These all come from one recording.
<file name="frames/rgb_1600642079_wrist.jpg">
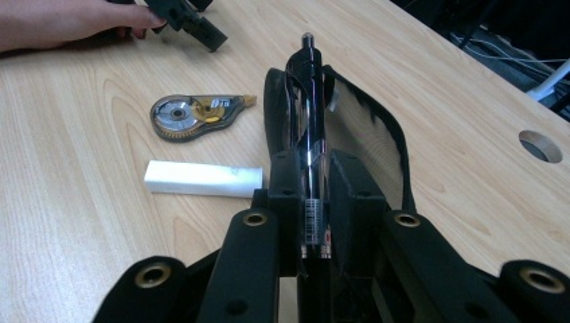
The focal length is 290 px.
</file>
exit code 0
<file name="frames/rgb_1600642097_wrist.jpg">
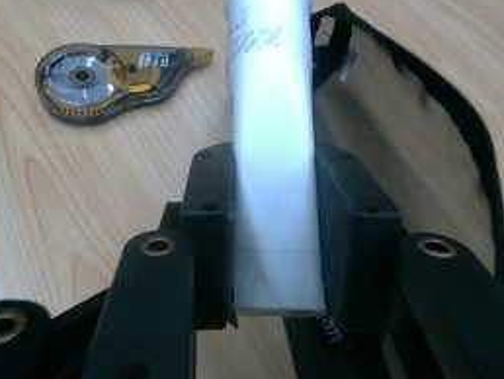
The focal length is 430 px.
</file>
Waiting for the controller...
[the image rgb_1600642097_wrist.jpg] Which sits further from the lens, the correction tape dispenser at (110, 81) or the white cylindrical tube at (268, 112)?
The correction tape dispenser is the farther one.

